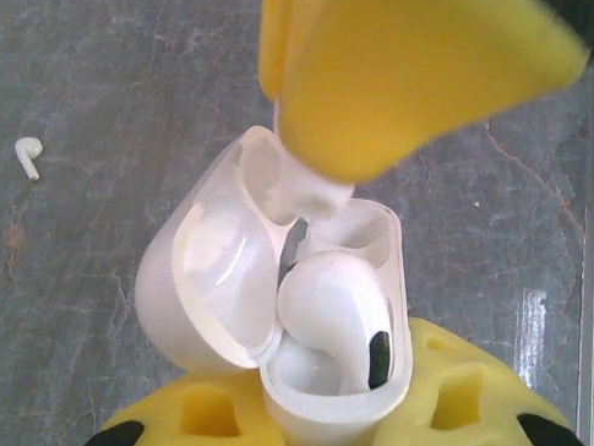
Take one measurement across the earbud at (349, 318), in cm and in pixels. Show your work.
Physical size ≈ 1.3 cm
Edge pixels: (297, 340), (386, 304)
Size in the image = √((386 − 297)² + (340 − 304)²) = 96 px
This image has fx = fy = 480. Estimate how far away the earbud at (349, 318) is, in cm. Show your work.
Distance = focal length × physical size / size in the image = 480 × 1.3 / 96 = 6.5 cm
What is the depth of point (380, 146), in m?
0.066
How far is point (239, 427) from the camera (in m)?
0.060
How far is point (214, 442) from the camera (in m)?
0.059
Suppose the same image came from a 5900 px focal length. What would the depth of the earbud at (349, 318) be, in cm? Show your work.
Distance = focal length × physical size / size in the image = 5900 × 1.3 / 96 = 79.9 cm
